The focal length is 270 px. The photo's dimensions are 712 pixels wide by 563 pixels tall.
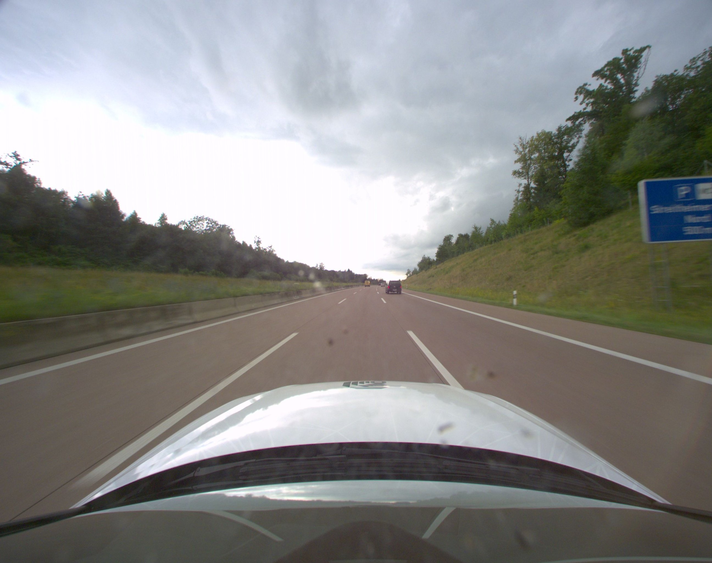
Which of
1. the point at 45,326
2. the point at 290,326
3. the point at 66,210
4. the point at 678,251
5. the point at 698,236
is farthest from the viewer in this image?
the point at 66,210

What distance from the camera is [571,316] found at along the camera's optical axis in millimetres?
10748

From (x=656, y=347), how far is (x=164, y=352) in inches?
431

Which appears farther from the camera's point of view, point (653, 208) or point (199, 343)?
point (653, 208)

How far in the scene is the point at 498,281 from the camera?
29.3 metres

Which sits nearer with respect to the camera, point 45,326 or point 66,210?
point 45,326

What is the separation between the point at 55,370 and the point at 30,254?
5382cm

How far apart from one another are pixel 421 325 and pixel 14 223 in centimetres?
5865

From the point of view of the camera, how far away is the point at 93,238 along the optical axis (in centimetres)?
4699

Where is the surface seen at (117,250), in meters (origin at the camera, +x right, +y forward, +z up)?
(-46.67, 51.04, 5.54)

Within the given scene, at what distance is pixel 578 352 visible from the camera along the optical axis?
5.63m

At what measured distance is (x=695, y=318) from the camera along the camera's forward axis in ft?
29.2

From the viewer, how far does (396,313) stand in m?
12.9

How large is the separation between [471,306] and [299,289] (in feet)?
57.8

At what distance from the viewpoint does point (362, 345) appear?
6.36m

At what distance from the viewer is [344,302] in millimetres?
20177

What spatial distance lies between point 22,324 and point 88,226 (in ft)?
198

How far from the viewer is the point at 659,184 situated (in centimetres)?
1040

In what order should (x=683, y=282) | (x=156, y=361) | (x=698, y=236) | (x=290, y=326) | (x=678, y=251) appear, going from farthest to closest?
(x=678, y=251), (x=683, y=282), (x=698, y=236), (x=290, y=326), (x=156, y=361)

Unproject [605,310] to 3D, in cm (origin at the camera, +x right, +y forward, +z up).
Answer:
(1060, 1157, -132)

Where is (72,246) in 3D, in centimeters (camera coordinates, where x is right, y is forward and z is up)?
(-4760, 4389, 543)

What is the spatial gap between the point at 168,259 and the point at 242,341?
2616 inches

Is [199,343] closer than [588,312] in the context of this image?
Yes
